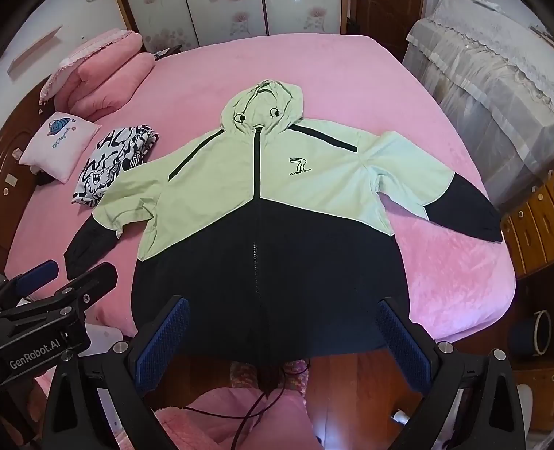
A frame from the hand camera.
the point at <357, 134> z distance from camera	57 centimetres.
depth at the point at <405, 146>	52 centimetres.
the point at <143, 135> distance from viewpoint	63 centimetres.
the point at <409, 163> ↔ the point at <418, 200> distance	11 centimetres.
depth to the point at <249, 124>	63 centimetres.
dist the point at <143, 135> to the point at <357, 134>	69 centimetres.
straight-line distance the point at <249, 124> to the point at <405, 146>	46 centimetres.
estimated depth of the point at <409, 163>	50 centimetres.
